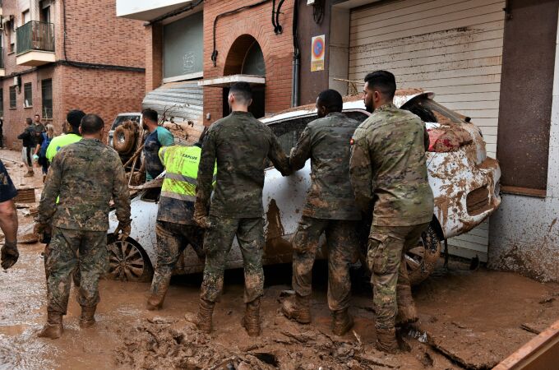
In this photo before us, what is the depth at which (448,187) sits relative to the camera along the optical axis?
446 centimetres

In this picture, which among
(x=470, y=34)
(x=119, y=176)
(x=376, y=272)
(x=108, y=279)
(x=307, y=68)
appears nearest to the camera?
(x=376, y=272)

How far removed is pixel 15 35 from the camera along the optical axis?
84.8ft

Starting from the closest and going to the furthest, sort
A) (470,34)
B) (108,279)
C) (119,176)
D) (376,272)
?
(376,272) → (119,176) → (108,279) → (470,34)

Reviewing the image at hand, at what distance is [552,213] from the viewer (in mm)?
5180

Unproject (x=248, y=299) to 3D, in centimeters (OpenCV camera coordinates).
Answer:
(-26, 96, 421)

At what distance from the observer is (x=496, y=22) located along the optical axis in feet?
20.3

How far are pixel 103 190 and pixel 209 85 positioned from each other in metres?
6.41

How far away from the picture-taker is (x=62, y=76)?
2086cm

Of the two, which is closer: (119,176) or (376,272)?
(376,272)

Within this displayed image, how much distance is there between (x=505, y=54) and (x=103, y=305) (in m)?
5.08

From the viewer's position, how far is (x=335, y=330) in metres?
4.18

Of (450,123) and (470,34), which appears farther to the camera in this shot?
(470,34)

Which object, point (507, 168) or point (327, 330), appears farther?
point (507, 168)

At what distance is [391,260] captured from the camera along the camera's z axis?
3.68 m

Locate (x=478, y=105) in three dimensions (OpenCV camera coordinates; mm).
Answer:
(2536, -1013, 6395)

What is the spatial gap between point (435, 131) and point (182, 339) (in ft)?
9.22

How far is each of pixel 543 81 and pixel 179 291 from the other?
174 inches

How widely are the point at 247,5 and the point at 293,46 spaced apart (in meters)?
1.79

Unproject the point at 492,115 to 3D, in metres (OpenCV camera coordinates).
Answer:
(2.63, -0.86, 6.20)

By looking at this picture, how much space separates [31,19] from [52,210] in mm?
22581

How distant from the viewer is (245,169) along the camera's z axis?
4.15 metres

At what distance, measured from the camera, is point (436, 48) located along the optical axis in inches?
279
